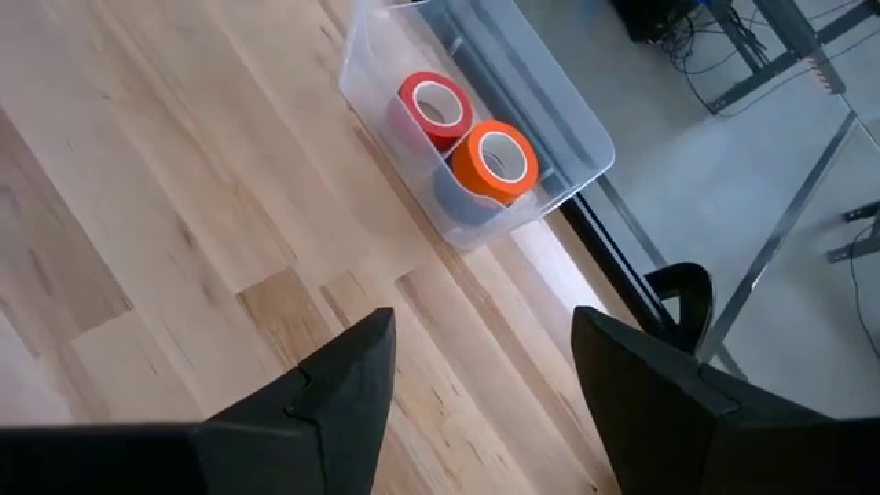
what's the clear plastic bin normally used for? It's used for storing and organizing small items.
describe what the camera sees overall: A wooden tabletop seen from above, with a clear plastic bin near its edge holding a red and an orange roll of tape. Two black gripper fingers come in from the bottom of the frame. Past the table edge there's a grey floor with some dark metal frames and cables.
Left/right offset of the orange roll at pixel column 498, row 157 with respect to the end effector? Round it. 1 inch right
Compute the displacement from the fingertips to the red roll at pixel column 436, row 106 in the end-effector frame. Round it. 1 inch left, 1 inch up and 11 inches forward
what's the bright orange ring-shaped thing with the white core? a roll of tape
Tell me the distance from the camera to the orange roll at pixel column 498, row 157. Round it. Approximately 13 inches
